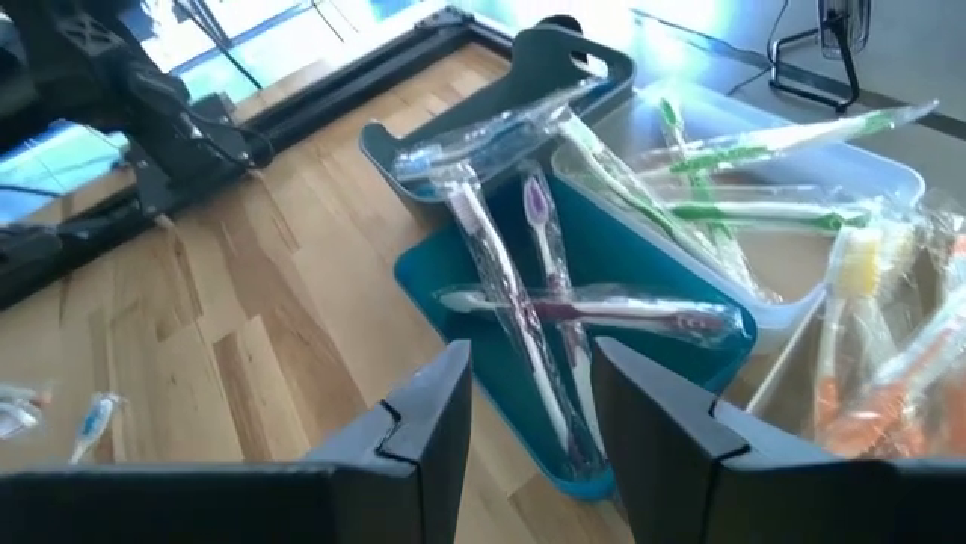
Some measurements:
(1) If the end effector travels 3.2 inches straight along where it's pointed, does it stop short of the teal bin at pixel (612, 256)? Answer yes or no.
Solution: yes
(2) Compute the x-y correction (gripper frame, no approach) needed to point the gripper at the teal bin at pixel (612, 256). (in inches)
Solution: right 2.4 and down 1.6
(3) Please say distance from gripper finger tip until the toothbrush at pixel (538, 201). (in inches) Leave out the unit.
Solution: 8.4
